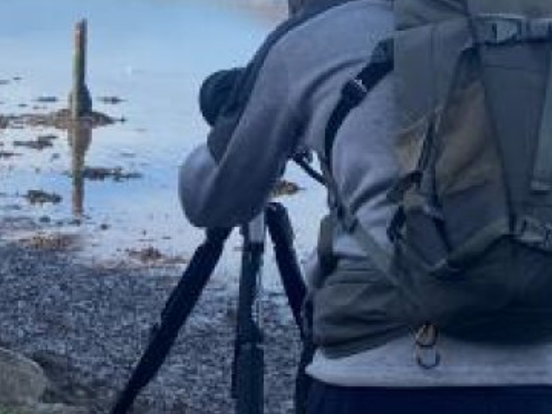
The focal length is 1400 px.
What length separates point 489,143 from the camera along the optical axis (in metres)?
2.35

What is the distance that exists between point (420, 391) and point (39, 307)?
38.9 feet

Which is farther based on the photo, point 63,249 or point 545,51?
point 63,249

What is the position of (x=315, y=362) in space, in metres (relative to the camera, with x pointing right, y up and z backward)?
(0.07, -0.29, -2.61)

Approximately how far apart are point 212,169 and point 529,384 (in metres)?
0.74

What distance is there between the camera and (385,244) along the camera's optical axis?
2468 millimetres

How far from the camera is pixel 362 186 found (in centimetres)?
252

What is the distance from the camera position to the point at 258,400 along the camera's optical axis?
10.1 ft

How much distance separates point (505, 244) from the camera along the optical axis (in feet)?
7.66

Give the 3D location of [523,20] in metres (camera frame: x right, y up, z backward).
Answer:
(0.42, 0.32, -2.40)

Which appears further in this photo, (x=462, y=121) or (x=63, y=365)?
(x=63, y=365)

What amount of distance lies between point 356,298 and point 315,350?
207mm

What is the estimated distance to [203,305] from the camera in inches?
560

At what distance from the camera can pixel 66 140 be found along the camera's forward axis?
88.2ft

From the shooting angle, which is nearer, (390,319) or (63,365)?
(390,319)

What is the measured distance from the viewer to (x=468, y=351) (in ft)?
8.12

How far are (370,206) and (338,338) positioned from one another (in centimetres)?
25

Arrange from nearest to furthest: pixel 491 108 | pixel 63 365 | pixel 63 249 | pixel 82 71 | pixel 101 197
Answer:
1. pixel 491 108
2. pixel 63 365
3. pixel 63 249
4. pixel 101 197
5. pixel 82 71

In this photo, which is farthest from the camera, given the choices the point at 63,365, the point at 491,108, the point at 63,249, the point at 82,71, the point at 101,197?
the point at 82,71

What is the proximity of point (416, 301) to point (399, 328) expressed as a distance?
9 cm

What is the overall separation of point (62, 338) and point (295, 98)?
10709 millimetres

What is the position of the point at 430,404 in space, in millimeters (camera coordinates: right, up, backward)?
(270, -346, -2467)

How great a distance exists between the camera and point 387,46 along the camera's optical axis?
2508mm
